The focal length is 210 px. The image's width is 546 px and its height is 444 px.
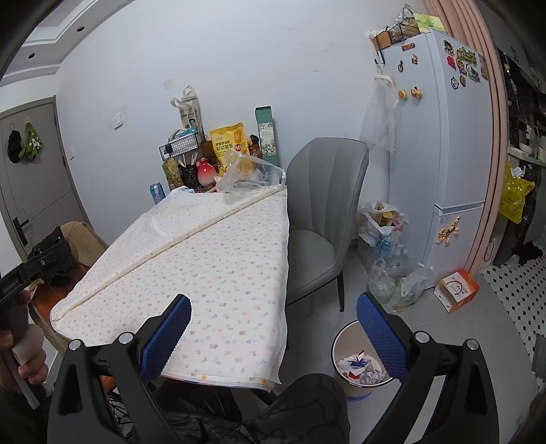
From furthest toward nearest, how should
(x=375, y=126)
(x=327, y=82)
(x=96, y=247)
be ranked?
(x=375, y=126), (x=327, y=82), (x=96, y=247)

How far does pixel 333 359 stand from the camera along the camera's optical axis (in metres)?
0.518

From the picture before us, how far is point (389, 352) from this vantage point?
2.76 inches

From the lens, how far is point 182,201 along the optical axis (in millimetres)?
791

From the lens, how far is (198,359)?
0.267 m

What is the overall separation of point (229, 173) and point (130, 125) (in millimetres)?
1123

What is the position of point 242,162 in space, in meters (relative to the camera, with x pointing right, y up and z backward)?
(-0.111, 0.260, -0.723)

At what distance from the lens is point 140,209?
4.705ft

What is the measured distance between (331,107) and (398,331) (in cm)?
128.9

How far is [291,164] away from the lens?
3.371 feet

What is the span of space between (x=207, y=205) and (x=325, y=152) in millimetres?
581

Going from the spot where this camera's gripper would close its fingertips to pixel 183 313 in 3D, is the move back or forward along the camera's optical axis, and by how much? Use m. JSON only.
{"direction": "back", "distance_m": 0.031}

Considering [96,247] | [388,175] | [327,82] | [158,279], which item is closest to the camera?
[158,279]

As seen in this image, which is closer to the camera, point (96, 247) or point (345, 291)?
point (96, 247)

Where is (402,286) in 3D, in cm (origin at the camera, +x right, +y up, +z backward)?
(66.3, -26.6, -90.3)

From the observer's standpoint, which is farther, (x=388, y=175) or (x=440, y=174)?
(x=388, y=175)

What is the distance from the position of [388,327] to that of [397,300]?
1125 millimetres

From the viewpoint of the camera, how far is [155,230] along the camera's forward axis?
0.694 meters

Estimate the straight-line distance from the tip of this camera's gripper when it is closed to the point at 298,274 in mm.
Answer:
714

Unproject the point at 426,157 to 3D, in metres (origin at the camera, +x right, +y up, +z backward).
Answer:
(0.753, 0.375, -0.778)

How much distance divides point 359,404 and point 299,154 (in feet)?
4.054

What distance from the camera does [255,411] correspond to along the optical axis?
0.704 metres

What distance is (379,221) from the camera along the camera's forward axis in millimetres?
1215

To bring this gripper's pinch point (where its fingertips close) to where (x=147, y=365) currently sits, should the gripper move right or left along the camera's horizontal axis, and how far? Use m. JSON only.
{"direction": "left", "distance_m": 0.050}

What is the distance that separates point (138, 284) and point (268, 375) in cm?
39.8

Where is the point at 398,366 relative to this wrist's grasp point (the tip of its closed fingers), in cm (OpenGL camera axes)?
(5.0, -1.7, 6.8)

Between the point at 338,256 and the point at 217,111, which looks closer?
the point at 338,256
